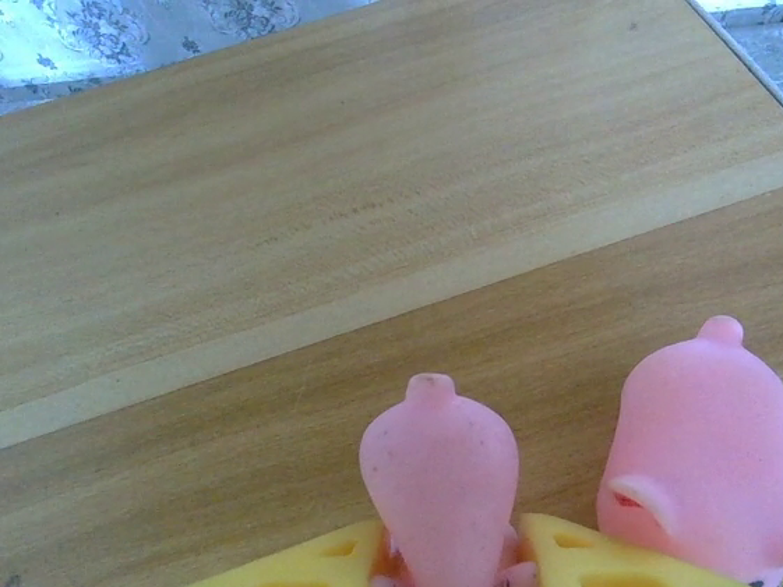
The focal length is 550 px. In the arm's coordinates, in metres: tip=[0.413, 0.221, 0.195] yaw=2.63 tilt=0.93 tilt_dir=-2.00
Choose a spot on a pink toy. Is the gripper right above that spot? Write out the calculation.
Pink toy: pixel (444, 481)
Spot straight below the gripper: (454, 541)
Offset right in the image ≈ 0.000 m
Offset up in the image ≈ 0.007 m
Image right, in the arm's axes = (cos(yaw), sin(yaw)) = (cos(2.63), sin(2.63)) = (-0.872, 0.490)
Image up, in the arm's axes = (-sin(yaw), cos(yaw)) = (-0.490, -0.872)
Move = offset right · image right + offset up · image up = 0.000 · (-0.872, 0.490) + 0.007 · (-0.490, -0.872) = (-0.003, -0.006) m
Goal = tip + move = (0.413, 0.221) + (-0.003, -0.006) = (0.410, 0.215) m
Length of the move = √((-0.003)² + (-0.006)²) = 0.007 m
Lined up (within 0.02 m)? 0.007 < 0.02, so yes
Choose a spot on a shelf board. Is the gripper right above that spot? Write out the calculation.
Shelf board: pixel (349, 209)
Spot straight below the gripper: (454, 541)
Offset right in the image ≈ -0.028 m
Offset up in the image ≈ 0.085 m
Image right, in the arm's axes = (cos(yaw), sin(yaw)) = (cos(2.63), sin(2.63)) = (-0.872, 0.490)
Image up, in the arm's axes = (-sin(yaw), cos(yaw)) = (-0.490, -0.872)
Move = offset right · image right + offset up · image up = -0.028 · (-0.872, 0.490) + 0.085 · (-0.490, -0.872) = (-0.017, -0.088) m
Goal = tip + move = (0.413, 0.221) + (-0.017, -0.088) = (0.396, 0.133) m
Length of the move = √((-0.017)² + (-0.088)²) = 0.090 m
Lined up (within 0.02 m)? 0.090 ≥ 0.02, so no
